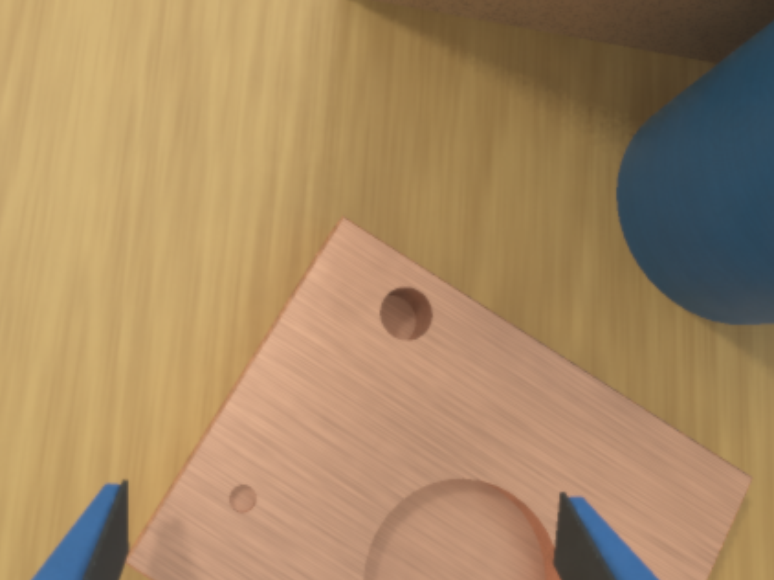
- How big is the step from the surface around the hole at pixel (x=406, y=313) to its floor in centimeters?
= 1.5
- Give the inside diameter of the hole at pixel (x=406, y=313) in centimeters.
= 1.2
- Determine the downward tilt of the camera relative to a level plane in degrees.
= 75
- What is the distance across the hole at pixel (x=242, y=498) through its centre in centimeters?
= 0.6
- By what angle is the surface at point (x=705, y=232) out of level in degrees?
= 87
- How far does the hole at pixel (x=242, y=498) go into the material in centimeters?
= 0.3
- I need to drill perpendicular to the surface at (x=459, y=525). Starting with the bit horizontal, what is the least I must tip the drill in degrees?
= 90
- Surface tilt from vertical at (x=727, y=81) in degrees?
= 3
